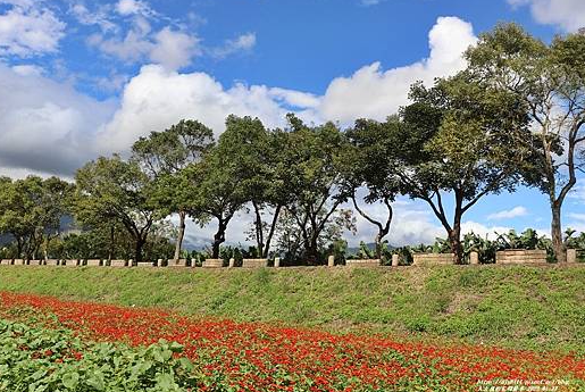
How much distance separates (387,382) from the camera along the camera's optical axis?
10.0m

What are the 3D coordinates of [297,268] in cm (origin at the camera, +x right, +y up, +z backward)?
(24, -400, -2896)

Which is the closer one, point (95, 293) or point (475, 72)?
point (475, 72)

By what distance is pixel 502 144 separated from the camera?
27804mm

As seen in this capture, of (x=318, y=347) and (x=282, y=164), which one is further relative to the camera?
(x=282, y=164)

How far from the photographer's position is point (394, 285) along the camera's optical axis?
23.8 m

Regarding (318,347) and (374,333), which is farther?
(374,333)

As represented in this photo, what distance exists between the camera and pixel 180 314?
24601mm

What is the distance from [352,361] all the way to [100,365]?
5401 mm

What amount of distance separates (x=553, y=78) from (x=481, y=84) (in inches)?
156

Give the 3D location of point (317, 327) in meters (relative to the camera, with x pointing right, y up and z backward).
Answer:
(1.00, -5.31, -21.20)

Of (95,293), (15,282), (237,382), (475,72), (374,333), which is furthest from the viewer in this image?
(15,282)

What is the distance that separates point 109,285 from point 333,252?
57.4ft

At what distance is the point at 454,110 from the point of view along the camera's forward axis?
101 feet

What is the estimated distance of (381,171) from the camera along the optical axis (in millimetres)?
34733

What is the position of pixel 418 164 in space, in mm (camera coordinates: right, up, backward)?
(7938, 2006, -33434)

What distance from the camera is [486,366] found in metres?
12.0

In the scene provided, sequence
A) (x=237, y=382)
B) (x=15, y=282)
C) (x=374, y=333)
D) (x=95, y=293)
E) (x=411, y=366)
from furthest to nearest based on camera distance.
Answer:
(x=15, y=282), (x=95, y=293), (x=374, y=333), (x=411, y=366), (x=237, y=382)

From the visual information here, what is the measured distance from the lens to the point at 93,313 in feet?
66.2

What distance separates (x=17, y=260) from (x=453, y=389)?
6208cm

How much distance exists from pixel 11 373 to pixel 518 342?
1502cm

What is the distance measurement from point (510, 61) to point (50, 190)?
177 ft

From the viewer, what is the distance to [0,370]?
28.2 ft
